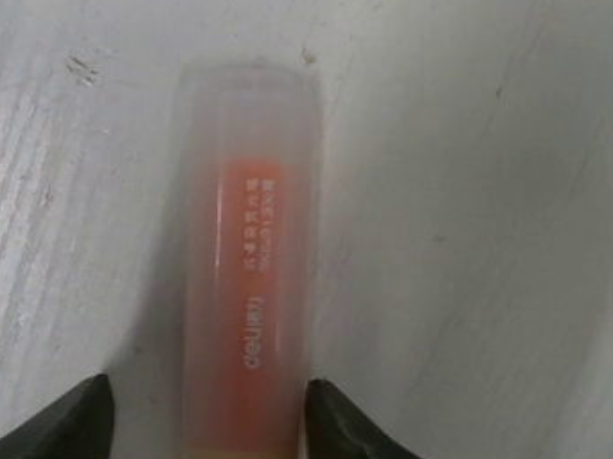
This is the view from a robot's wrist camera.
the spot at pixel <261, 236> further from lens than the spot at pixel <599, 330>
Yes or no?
No.
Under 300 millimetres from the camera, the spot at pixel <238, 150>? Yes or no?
Yes.
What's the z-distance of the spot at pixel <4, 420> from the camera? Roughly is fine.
141 millimetres.
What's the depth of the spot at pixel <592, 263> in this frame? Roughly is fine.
158 millimetres.
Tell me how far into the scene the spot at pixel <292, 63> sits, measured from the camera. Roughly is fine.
146 millimetres.
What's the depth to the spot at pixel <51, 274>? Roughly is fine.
141 millimetres.
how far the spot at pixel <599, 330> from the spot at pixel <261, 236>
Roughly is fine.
80 millimetres.
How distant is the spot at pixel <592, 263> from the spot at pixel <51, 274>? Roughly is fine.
115 millimetres.
